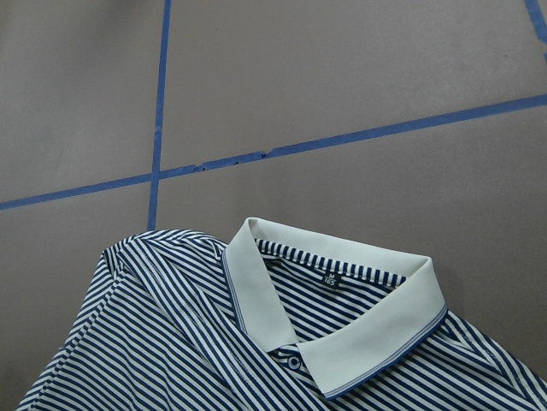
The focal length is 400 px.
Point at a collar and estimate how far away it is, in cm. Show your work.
Position in the image: (346, 357)
Edges: (233, 294), (424, 338)
Span in pixels = sqrt((424 - 233)^2 + (338 - 294)^2) = 196 px
Actual span: about 15.9 cm
Distance = focal length * actual span / span in pixels = 400 * 15.9 / 196 = 32.4 cm
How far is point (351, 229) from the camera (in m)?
0.346
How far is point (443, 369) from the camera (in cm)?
28.4
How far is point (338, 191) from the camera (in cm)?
36.2
